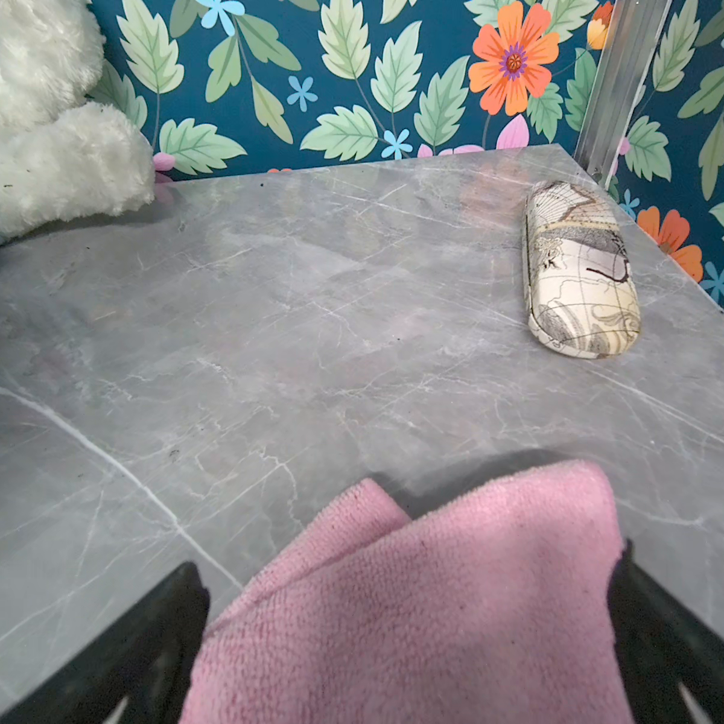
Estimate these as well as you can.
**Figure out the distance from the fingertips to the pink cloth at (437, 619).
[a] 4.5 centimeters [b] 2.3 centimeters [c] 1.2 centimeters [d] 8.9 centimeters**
[a]

